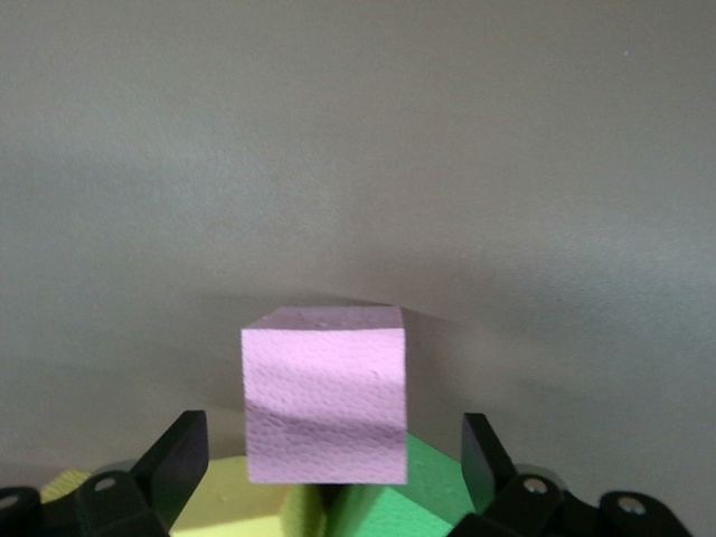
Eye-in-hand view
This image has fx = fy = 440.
Input: Is it wrong to say that the yellow block at x=227, y=506 sits left of the green block at x=423, y=508 from the camera's point of view?
Output: No.
Input: To close the gap between the yellow block at x=227, y=506 and the green block at x=423, y=508 by moving only the yellow block at x=227, y=506, which way should the arm slide it in the image, left or right?
Output: Right.
